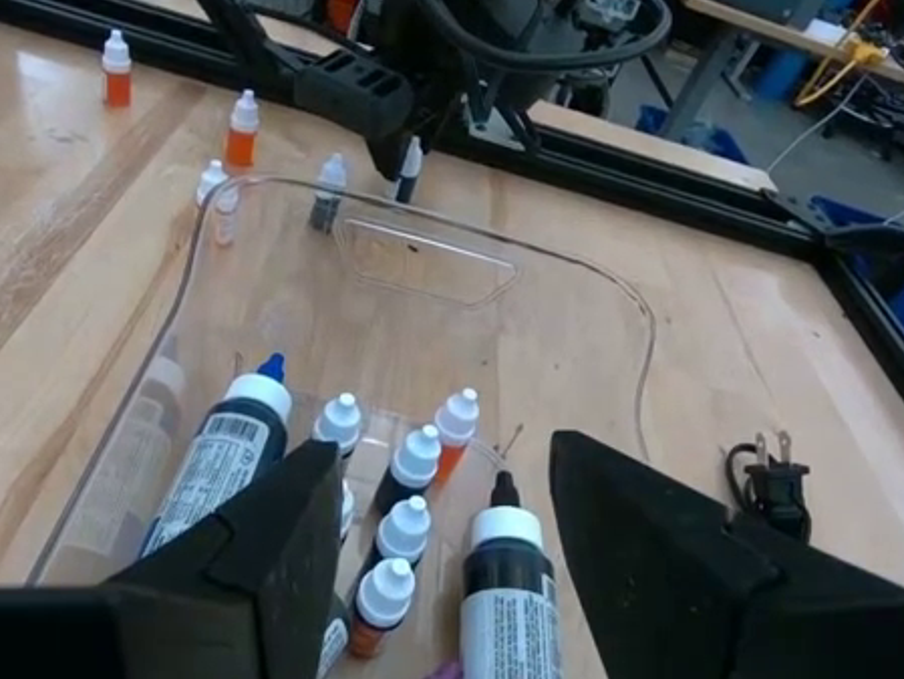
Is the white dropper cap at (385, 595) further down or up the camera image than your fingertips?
The white dropper cap at (385, 595) is further down in the camera image.

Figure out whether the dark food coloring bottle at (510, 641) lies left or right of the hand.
Right.

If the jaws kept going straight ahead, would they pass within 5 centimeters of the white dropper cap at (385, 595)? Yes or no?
No.

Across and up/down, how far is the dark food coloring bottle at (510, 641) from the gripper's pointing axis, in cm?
Right 3 centimeters, then down 10 centimeters.

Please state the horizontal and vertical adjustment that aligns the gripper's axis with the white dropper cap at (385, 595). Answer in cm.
Left 1 centimeter, then down 9 centimeters.

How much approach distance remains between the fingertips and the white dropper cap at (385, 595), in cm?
7 centimeters.

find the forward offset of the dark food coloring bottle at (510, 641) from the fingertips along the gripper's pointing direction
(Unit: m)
0.06 meters.

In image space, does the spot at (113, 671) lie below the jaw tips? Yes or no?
Yes.

